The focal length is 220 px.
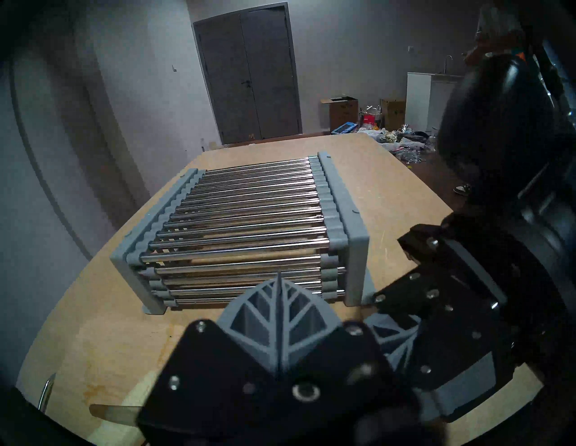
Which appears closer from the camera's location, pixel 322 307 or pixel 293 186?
pixel 322 307

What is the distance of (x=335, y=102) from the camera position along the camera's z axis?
3.064 m

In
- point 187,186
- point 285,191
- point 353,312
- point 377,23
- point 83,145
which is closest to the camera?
point 353,312

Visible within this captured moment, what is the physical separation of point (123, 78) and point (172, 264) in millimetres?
2112

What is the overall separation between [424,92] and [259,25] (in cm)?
274.6

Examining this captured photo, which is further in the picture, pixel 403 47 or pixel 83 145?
pixel 403 47

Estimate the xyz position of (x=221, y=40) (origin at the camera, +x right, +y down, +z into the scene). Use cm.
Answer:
(-99.9, -299.0, 320.0)

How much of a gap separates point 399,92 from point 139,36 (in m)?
3.845

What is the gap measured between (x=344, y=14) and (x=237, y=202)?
13.995 feet

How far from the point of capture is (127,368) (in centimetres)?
16.3

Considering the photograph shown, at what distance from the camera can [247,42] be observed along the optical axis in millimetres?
3208

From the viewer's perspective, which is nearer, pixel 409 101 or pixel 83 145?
pixel 83 145

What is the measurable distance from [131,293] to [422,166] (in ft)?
8.583

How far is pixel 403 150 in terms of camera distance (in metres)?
2.423

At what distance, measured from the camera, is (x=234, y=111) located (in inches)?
151.60

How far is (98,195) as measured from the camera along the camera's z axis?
146.9cm

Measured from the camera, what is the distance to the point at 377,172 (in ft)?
1.490

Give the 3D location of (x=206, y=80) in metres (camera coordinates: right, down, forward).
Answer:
(-1.328, -2.474, 3.565)

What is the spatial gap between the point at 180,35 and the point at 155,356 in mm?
4123

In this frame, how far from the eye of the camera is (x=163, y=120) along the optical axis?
2.052m

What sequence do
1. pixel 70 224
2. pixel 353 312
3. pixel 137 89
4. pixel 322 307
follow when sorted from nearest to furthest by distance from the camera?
pixel 322 307 → pixel 353 312 → pixel 70 224 → pixel 137 89

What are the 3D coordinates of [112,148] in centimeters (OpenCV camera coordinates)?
(-136.2, -58.7, 157.1)

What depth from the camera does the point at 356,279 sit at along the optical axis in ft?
0.624
